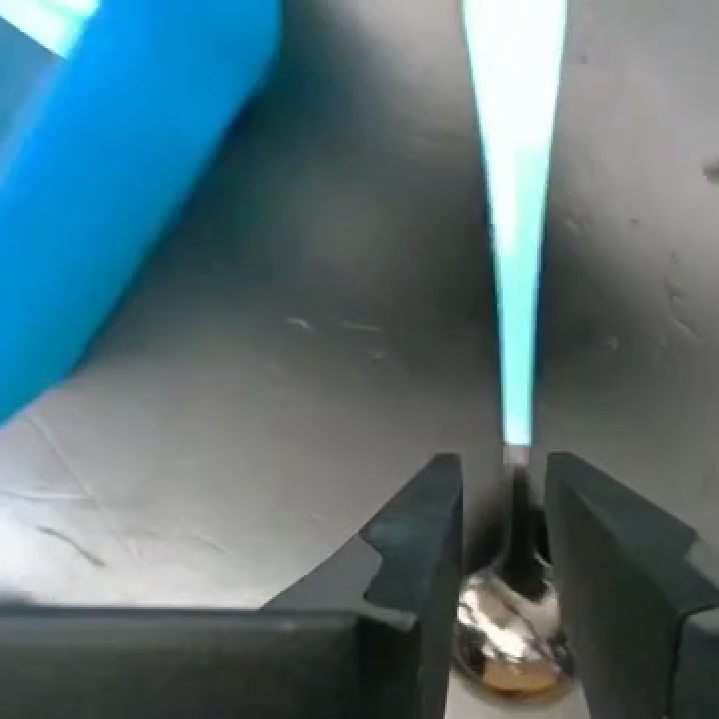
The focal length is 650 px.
How far must the end effector move forward until its tips are level with the light-blue-handled spoon at 512,220? Report lengths in meters. Return JSON.
Answer:
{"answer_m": 0.039}
Report the light-blue-handled spoon at 512,220's offset above or below the gripper's aim line in the tool frame. Report lengths in meters. Return JSON. Use signs: + is up.
Answer:
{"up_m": 0.038}
Find the left/right offset of the light-blue-handled spoon at 512,220 relative to the tips of the gripper. Report lengths in meters. Return JSON. Positive means right.
Answer:
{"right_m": 0.004}
